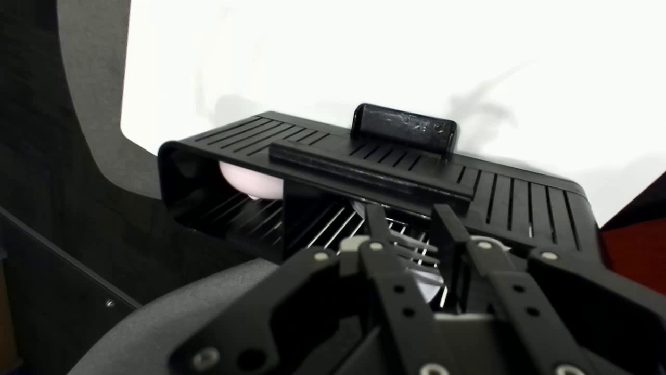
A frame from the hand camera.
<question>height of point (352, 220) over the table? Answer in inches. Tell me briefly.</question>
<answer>Relative to the table, the height of point (352, 220) is 1.6 inches.</answer>
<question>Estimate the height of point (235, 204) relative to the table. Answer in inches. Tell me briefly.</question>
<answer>Measured up from the table, point (235, 204) is at 2.7 inches.</answer>
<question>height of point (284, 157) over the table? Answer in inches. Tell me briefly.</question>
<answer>Relative to the table, the height of point (284, 157) is 3.6 inches.</answer>
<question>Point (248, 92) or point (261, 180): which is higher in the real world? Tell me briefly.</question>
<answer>The one that's higher is point (261, 180).</answer>
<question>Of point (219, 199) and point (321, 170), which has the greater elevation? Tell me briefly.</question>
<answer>Of point (219, 199) and point (321, 170), point (321, 170) is higher.</answer>
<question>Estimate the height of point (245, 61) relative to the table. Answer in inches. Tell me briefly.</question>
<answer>Point (245, 61) is 0.0 inches above the table.</answer>
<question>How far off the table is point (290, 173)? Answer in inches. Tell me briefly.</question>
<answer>Measured up from the table, point (290, 173) is at 4.2 inches.</answer>
